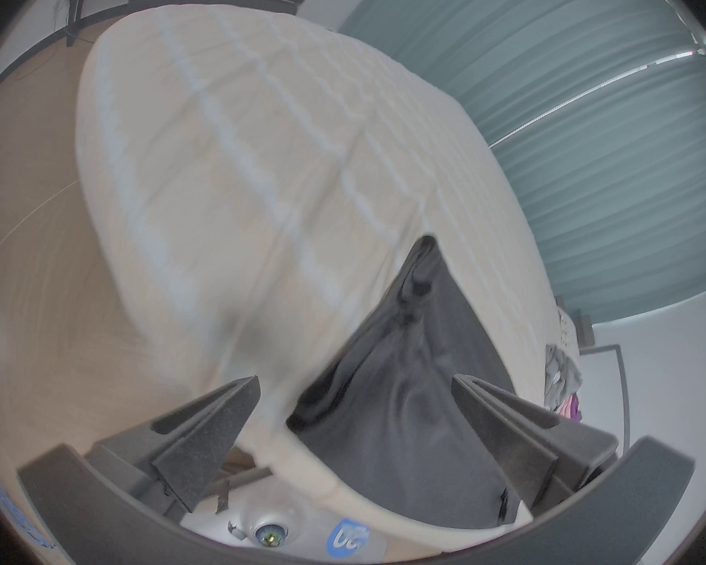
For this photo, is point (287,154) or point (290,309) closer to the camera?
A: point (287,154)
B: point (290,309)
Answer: B: point (290,309)
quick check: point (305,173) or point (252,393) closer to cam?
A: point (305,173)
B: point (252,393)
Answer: B: point (252,393)
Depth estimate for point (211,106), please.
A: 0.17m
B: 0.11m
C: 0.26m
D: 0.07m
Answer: B: 0.11m
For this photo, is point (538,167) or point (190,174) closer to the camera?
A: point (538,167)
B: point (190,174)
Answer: B: point (190,174)
